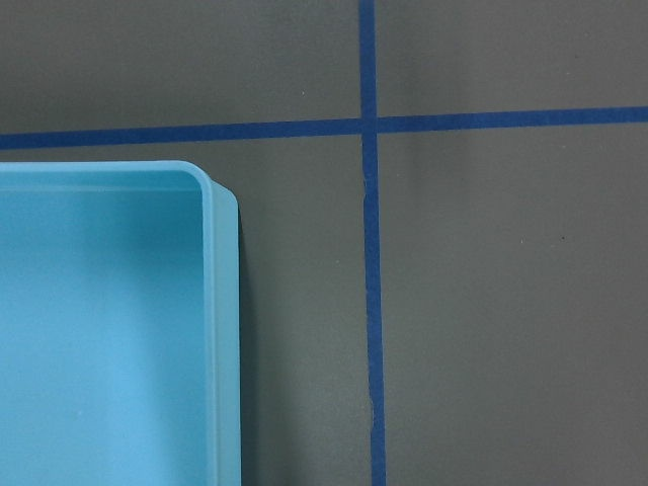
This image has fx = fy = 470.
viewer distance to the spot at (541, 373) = 32 centimeters
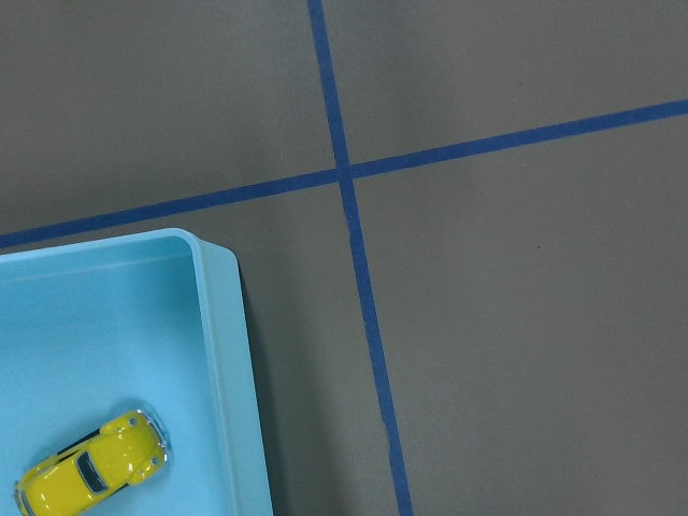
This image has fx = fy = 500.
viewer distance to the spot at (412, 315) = 36 centimeters
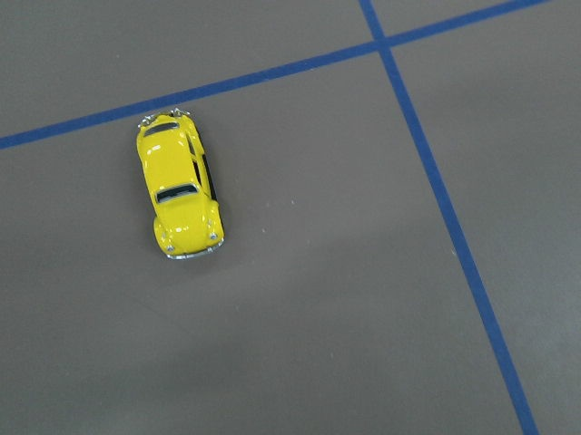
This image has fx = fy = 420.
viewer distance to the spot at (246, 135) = 34 centimeters
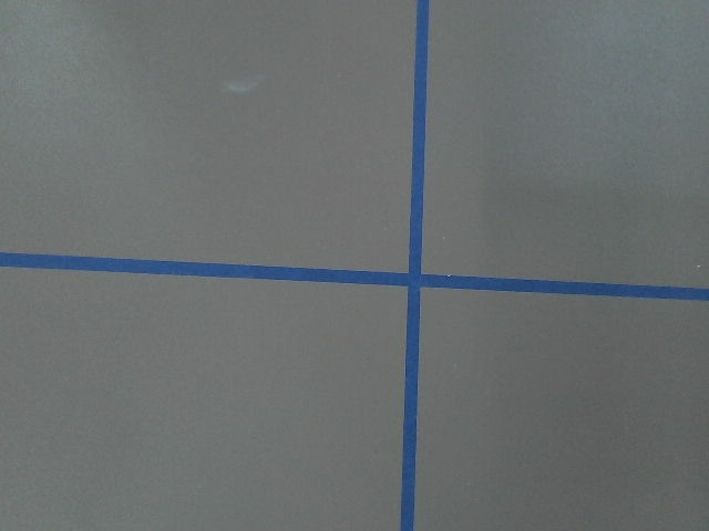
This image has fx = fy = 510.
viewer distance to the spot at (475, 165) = 41 centimeters
